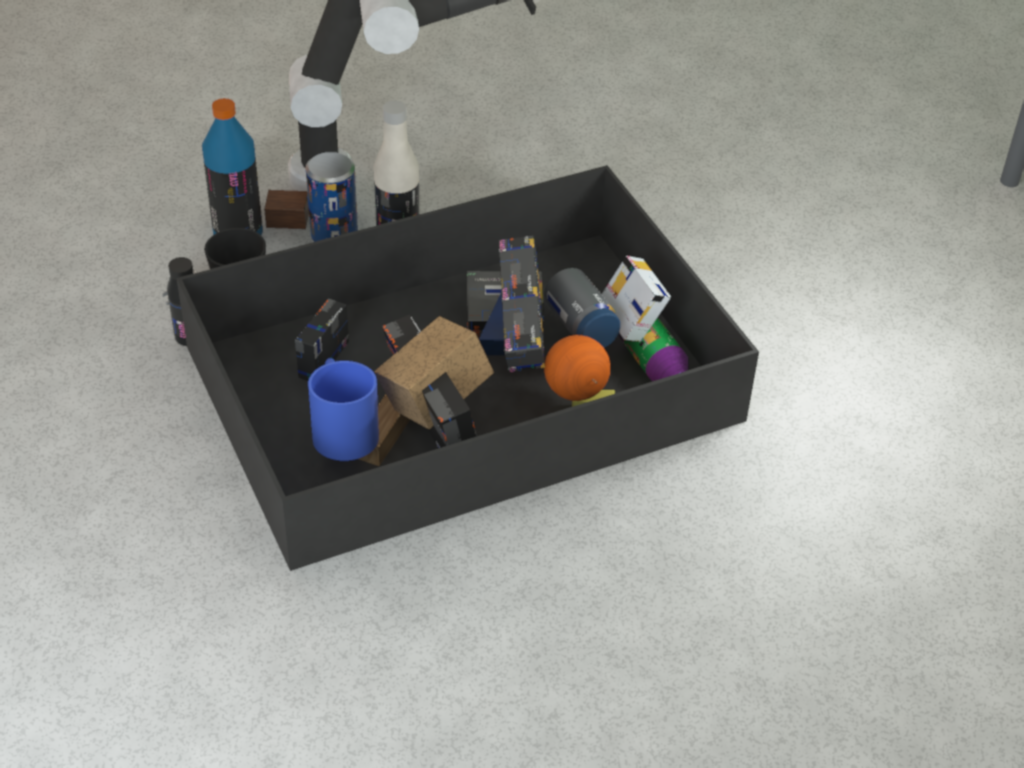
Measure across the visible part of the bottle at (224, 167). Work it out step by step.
True size ≈ 6.7 cm
Edges: (205, 170), (256, 164)
Apparent size = √((256 − 205)² + (170 − 164)²) = 51 px
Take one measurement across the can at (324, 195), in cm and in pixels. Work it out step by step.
True size ≈ 6.3 cm
Edges: (308, 197), (355, 194)
Apparent size = √((355 − 308)² + (197 − 194)²) = 47 px
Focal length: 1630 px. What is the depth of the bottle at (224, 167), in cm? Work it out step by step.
Distance = focal length × true size ÷ apparent size = 1630 × 6.7 ÷ 51 = 214.1 cm
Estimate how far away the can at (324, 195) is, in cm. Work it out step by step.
Distance = focal length × true size ÷ apparent size = 1630 × 6.3 ÷ 47 = 218.5 cm
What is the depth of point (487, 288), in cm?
213.1
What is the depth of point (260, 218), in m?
2.256
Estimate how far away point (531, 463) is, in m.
1.910
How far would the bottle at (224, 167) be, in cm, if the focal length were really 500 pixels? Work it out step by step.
Distance = focal length × true size ÷ apparent size = 500 × 6.7 ÷ 51 = 65.7 cm
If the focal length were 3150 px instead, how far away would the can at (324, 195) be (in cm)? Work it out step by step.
Distance = focal length × true size ÷ apparent size = 3150 × 6.3 ÷ 47 = 422.2 cm
